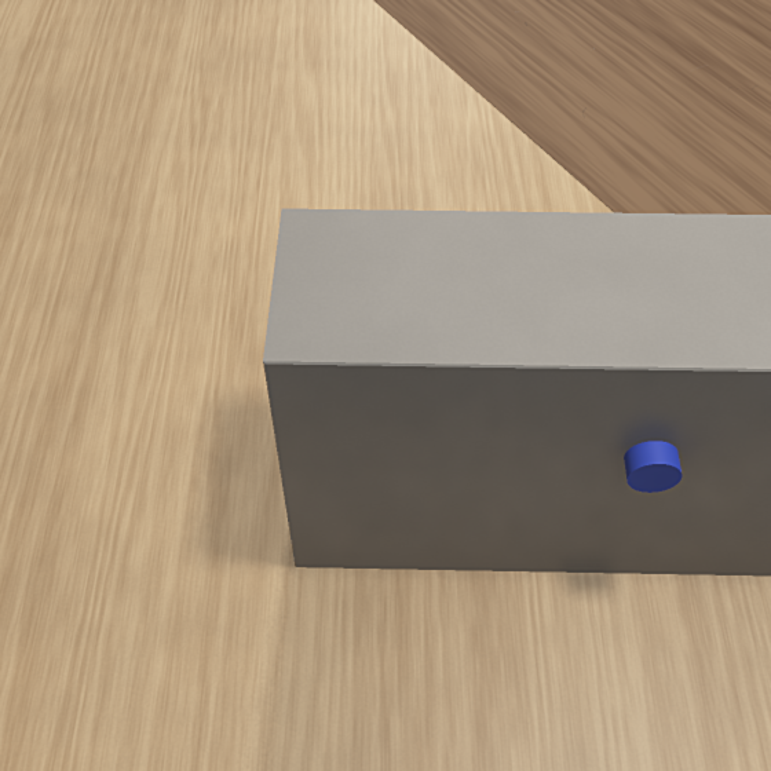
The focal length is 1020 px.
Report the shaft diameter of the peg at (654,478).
~0.6 inches
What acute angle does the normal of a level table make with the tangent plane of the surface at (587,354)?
~90°
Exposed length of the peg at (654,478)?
~0.3 inches
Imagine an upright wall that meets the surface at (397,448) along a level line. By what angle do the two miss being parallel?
~0°
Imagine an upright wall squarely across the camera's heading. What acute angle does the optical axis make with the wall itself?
~37°
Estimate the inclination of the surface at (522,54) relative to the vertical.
~90°
